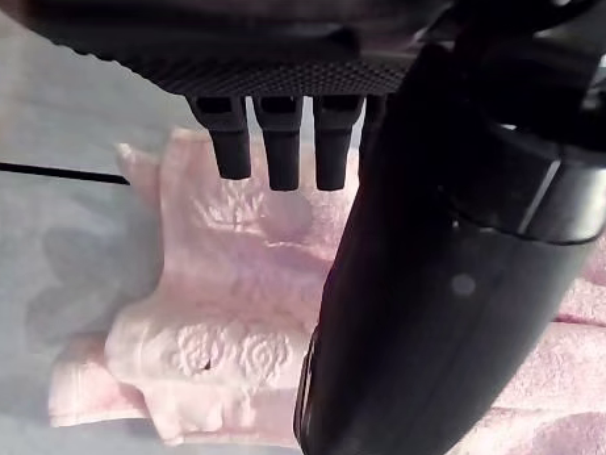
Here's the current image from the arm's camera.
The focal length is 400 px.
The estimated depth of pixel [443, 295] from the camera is 1.9 in.
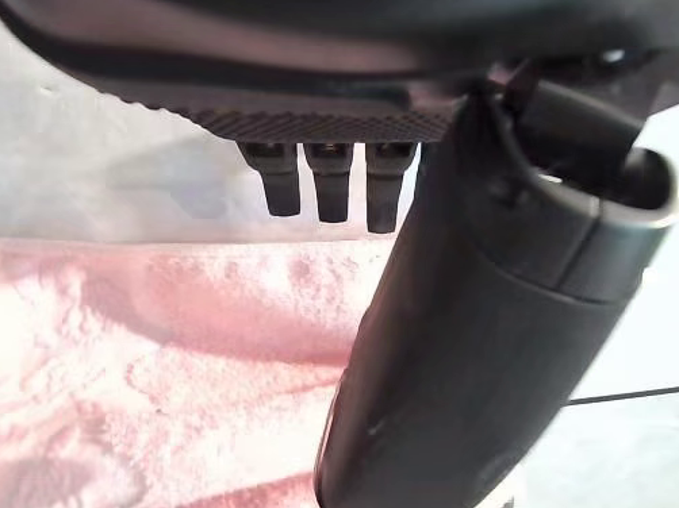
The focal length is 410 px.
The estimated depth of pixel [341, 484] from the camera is 3.0 in.
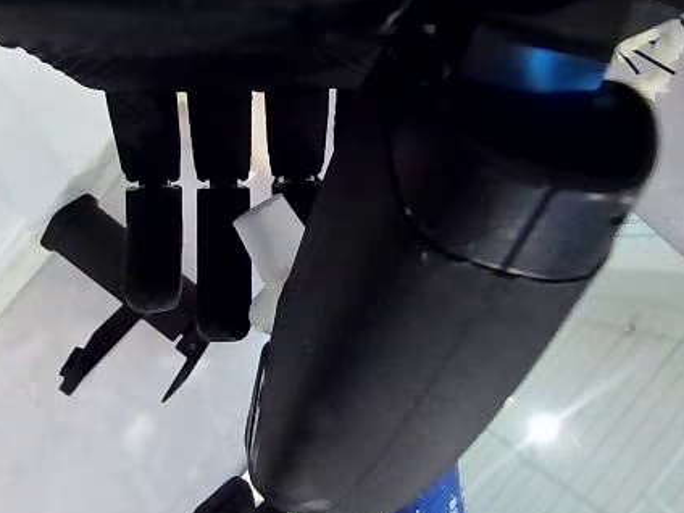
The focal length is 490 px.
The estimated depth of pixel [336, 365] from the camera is 2.3 in.
